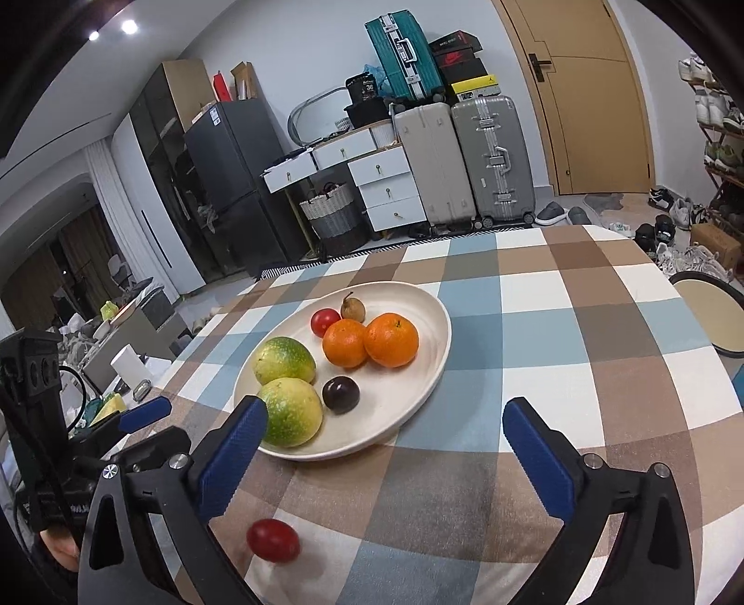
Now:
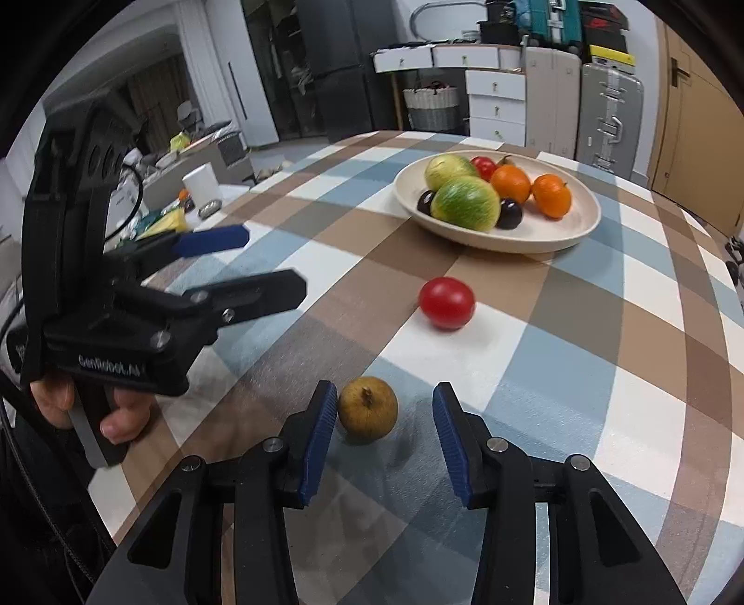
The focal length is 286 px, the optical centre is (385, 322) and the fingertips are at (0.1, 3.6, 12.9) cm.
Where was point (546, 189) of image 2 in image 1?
[377, 343]
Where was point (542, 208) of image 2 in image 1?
[382, 363]
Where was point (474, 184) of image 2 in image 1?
[280, 390]
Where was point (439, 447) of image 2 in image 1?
out of view
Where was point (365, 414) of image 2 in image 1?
out of view
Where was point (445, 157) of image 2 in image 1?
[265, 349]
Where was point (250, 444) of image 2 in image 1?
out of view
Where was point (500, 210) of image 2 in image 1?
[324, 401]
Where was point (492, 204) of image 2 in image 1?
[301, 408]
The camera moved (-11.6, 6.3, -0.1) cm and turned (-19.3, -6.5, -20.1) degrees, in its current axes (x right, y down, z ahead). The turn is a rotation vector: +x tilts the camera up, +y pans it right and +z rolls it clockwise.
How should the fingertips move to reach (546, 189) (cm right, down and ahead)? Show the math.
Same point in image 1: (377, 343)
Lens distortion: too large to triangulate
Estimated depth ≈ 20.1 cm
Right of the camera ≈ 14.0 cm
Down from the camera ≈ -11.6 cm
Offset = (right, down, depth) - fingertips = (14.0, -11.6, 20.1) - (0.1, 3.6, 12.9) = (13.9, -15.2, 7.2) cm
Would closing now pinch that exact spot? no
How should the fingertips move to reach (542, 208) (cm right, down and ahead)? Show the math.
Same point in image 1: (382, 363)
Lens distortion: too large to triangulate
Estimated depth ≈ 21.2 cm
Right of the camera ≈ 14.0 cm
Down from the camera ≈ -10.1 cm
Offset = (right, down, depth) - fingertips = (14.0, -10.1, 21.2) - (0.1, 3.6, 12.9) = (13.9, -13.7, 8.3) cm
Would closing now pinch that exact spot? no
